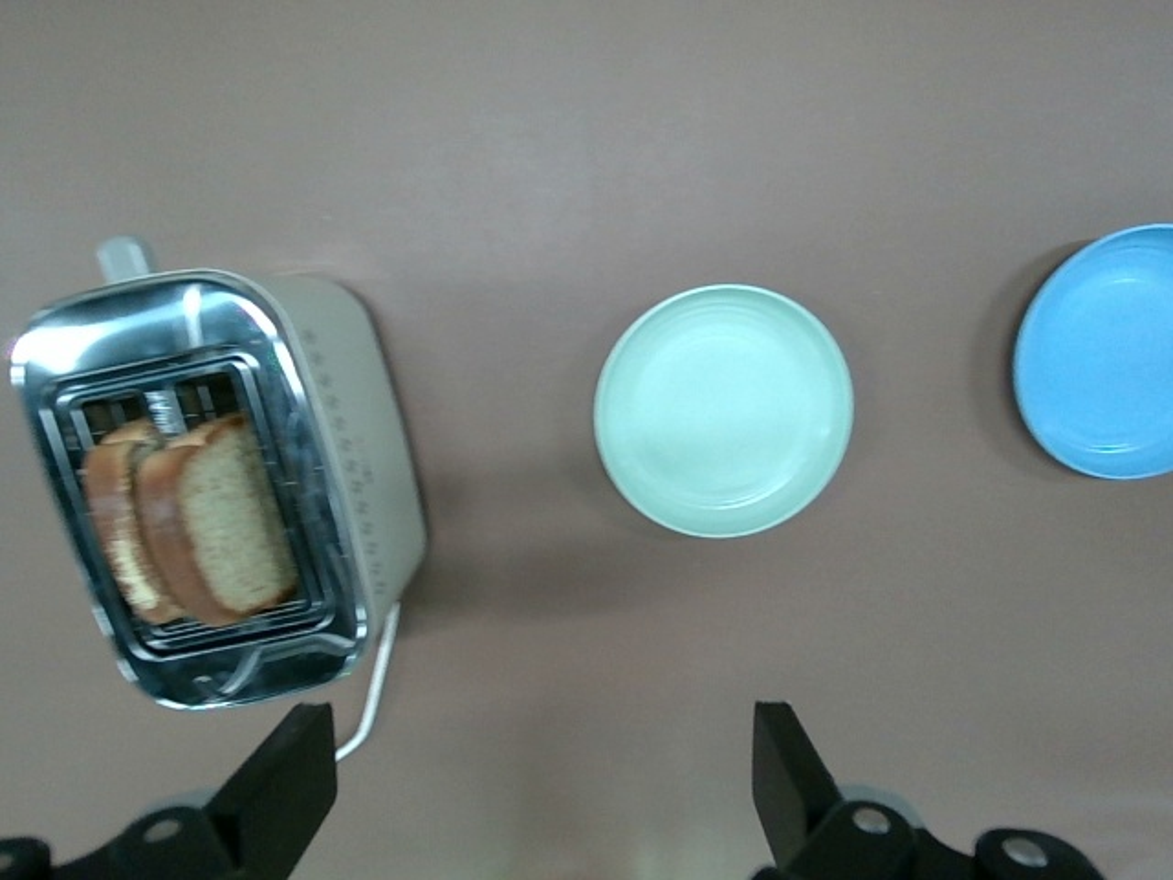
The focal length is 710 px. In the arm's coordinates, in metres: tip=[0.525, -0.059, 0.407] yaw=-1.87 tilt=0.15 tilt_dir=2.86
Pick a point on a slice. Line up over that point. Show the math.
Slice: pixel (209, 517)
Spot straight below the gripper: (577, 404)
Error right in the picture ~ -0.189 m
Error up in the picture ~ -0.019 m
Picture right, in the arm's axes = (cos(yaw), sin(yaw)) = (cos(-1.87), sin(-1.87)) = (-0.295, -0.956)
Picture up, in the arm's axes = (-sin(yaw), cos(yaw)) = (0.956, -0.295)
Move = error right * picture right + error up * picture up = -0.189 * (-0.295, -0.956) + (-0.019) * (0.956, -0.295) = (0.038, 0.186) m
New position = tip + move = (0.525, -0.059) + (0.038, 0.186) = (0.563, 0.127) m
Length of the move = sqrt(0.038**2 + 0.186**2) = 0.190 m
Lined up already (within 0.02 m)? 0.190 >= 0.02, so no
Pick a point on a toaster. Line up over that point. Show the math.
Toaster: pixel (176, 349)
Spot straight below the gripper: (577, 404)
Error right in the picture ~ -0.207 m
Error up in the picture ~ 0.067 m
Picture right, in the arm's axes = (cos(yaw), sin(yaw)) = (cos(-1.87), sin(-1.87)) = (-0.295, -0.956)
Picture up, in the arm's axes = (-sin(yaw), cos(yaw)) = (0.956, -0.295)
Move = error right * picture right + error up * picture up = -0.207 * (-0.295, -0.956) + 0.067 * (0.956, -0.295) = (0.125, 0.178) m
New position = tip + move = (0.525, -0.059) + (0.125, 0.178) = (0.650, 0.119) m
Length of the move = sqrt(0.125**2 + 0.178**2) = 0.218 m
Lined up already (within 0.02 m)? 0.218 >= 0.02, so no
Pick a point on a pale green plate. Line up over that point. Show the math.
Pale green plate: pixel (723, 398)
Spot straight below the gripper: (577, 404)
Error right in the picture ~ 0.116 m
Error up in the picture ~ 0.002 m
Picture right, in the arm's axes = (cos(yaw), sin(yaw)) = (cos(-1.87), sin(-1.87)) = (-0.295, -0.956)
Picture up, in the arm's axes = (-sin(yaw), cos(yaw)) = (0.956, -0.295)
Move = error right * picture right + error up * picture up = 0.116 * (-0.295, -0.956) + 0.002 * (0.956, -0.295) = (-0.032, -0.111) m
New position = tip + move = (0.525, -0.059) + (-0.032, -0.111) = (0.493, -0.170) m
Length of the move = sqrt((-0.032)**2 + (-0.111)**2) = 0.116 m
Lined up already (within 0.02 m)? 0.116 >= 0.02, so no
